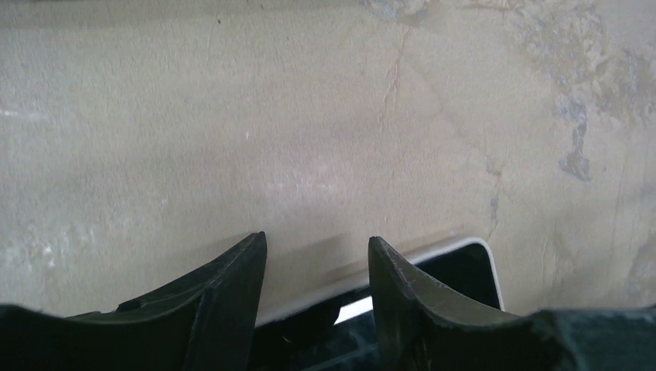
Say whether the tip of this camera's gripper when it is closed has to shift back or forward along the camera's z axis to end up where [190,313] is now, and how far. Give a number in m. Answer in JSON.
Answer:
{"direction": "back", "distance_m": 0.079}

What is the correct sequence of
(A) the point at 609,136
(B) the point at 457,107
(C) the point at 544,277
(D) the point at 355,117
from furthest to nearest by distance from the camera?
1. (A) the point at 609,136
2. (C) the point at 544,277
3. (B) the point at 457,107
4. (D) the point at 355,117

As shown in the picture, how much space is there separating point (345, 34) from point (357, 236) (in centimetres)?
10.4

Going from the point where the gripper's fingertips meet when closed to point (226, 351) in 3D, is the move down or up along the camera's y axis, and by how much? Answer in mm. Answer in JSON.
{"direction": "down", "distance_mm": 19}

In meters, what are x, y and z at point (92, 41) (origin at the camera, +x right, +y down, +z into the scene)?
(-0.096, -0.059, 0.131)

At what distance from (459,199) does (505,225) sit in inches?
1.57

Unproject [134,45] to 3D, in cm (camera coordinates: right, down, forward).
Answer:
(-8.2, -5.9, 13.6)

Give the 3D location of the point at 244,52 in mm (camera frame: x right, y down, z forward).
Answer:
(-41, -63, 152)

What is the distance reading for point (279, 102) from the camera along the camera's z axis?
0.157 metres

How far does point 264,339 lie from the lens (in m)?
0.147

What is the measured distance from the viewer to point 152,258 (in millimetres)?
136

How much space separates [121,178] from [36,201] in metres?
0.029

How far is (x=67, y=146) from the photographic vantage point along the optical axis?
127mm

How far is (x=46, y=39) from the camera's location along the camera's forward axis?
12.5 centimetres

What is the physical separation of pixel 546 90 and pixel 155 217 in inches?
9.77

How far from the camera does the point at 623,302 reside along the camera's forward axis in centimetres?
24.6

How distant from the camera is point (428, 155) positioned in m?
0.187

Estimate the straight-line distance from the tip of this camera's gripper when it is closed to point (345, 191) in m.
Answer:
0.033

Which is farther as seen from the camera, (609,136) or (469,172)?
(609,136)

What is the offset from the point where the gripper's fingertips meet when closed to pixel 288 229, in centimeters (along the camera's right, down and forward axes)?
(-1.3, -0.5, 0.9)

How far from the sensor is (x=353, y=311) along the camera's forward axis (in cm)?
16.1

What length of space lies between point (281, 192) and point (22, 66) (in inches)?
4.26

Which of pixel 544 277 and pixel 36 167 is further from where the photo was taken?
pixel 544 277

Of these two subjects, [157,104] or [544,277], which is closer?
[157,104]

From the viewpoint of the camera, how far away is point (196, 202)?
0.143 m

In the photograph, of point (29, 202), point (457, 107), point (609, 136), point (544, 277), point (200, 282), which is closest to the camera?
point (200, 282)

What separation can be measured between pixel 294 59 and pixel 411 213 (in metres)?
0.100
